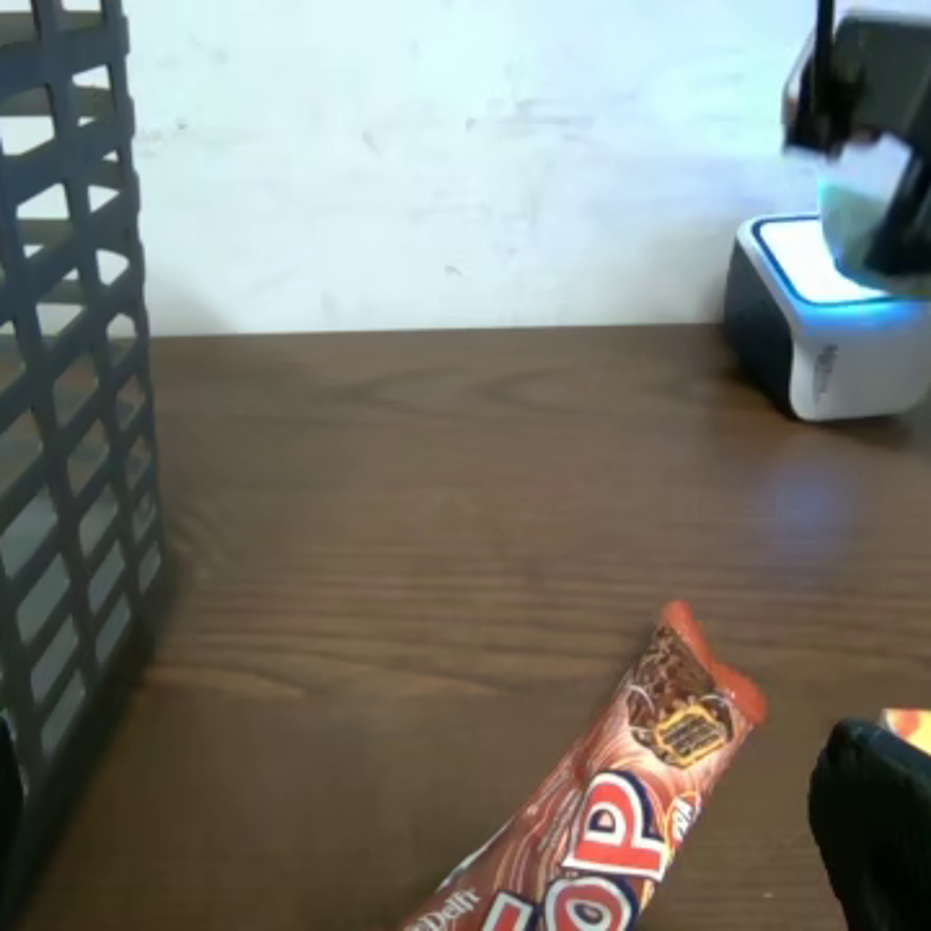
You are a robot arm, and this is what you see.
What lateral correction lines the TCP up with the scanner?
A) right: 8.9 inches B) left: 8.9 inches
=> A) right: 8.9 inches
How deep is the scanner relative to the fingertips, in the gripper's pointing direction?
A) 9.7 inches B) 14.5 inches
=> B) 14.5 inches
